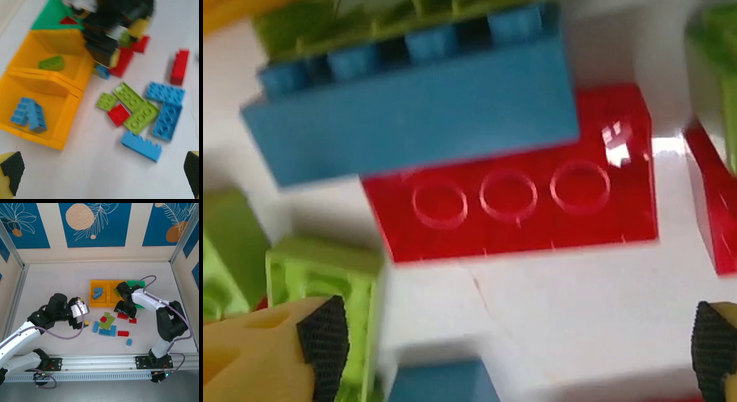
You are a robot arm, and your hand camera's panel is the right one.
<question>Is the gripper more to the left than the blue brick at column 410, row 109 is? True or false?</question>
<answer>false</answer>
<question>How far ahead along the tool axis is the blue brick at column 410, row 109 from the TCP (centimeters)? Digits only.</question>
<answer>1.5</answer>
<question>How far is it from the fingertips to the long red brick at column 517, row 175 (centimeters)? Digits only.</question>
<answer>3.1</answer>
